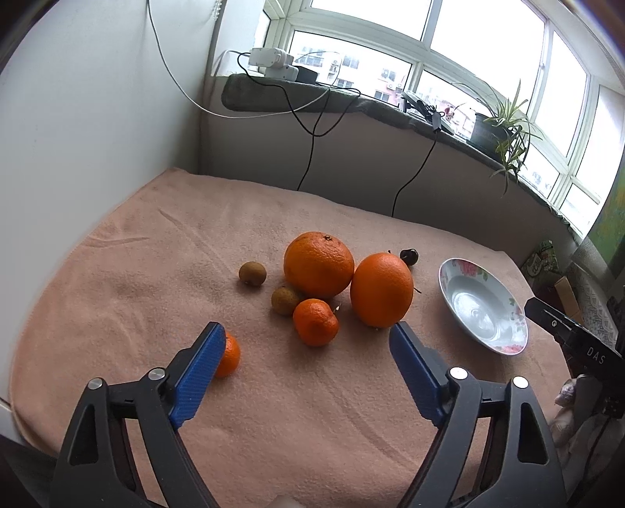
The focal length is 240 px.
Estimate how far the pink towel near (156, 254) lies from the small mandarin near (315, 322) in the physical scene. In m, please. 0.197 m
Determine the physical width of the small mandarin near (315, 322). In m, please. 0.035 m
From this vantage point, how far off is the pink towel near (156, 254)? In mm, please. 240 mm
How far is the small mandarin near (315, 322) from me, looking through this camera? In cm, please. 18.8 cm
